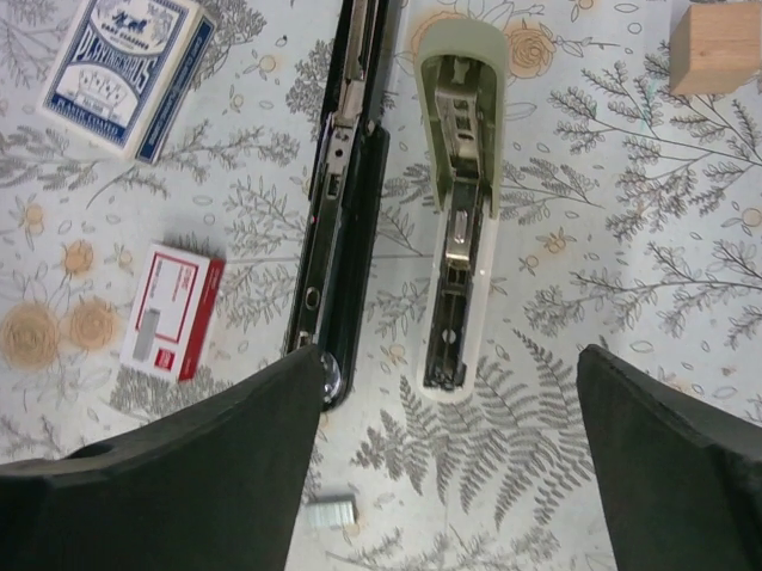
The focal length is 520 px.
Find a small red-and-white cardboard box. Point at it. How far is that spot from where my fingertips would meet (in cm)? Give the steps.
Where the fingertips would meet: pixel (448, 356), depth ≈ 14.9 cm
Small red-and-white cardboard box: pixel (180, 277), depth ≈ 26.9 cm
Ahead = object depth - fingertip depth = 26.9 - 14.9 = 12.0 cm
Right of the fingertips ≈ -14.1 cm
Down from the fingertips ≈ -2.6 cm
Distance = √(ahead² + right² + down²) = √(12.0² + (-14.1)² + (-2.6)²) = 18.7 cm
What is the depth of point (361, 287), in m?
0.268
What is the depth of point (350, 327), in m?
0.268
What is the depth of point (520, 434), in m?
0.263
